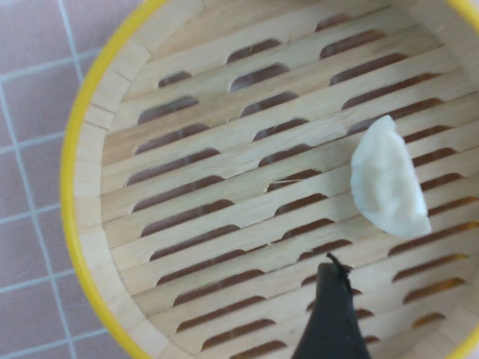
Input: I'm curious how wide the pale dumpling at <384, 181> is.
Output: 0.033 metres
Input: In the real world, how long is the pale dumpling at <384, 181>?
Output: 0.055 metres
